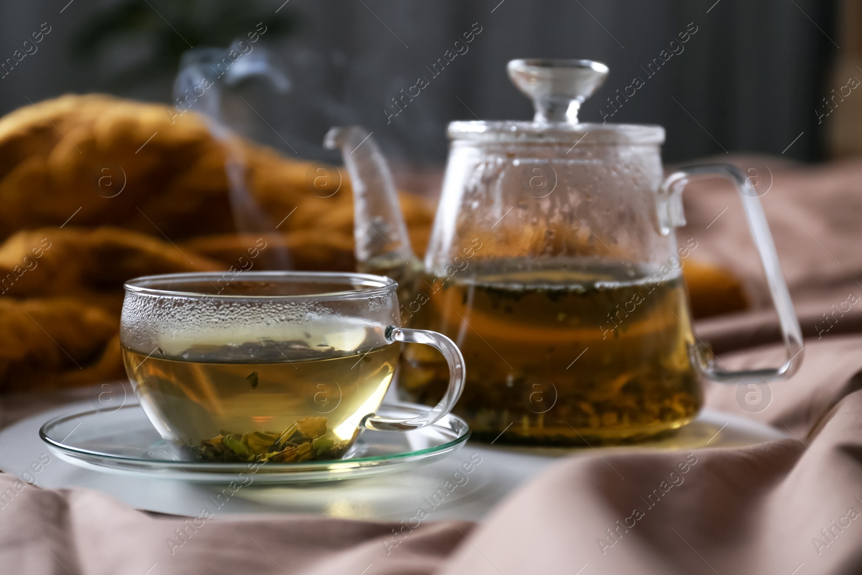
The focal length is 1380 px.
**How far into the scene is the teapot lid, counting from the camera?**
0.559 m

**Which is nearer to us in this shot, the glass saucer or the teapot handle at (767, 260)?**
the glass saucer

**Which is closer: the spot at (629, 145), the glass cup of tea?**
the glass cup of tea

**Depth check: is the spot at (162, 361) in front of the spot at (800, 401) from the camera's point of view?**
yes

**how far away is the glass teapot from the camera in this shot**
0.541 m

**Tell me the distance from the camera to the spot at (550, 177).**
0.548 m

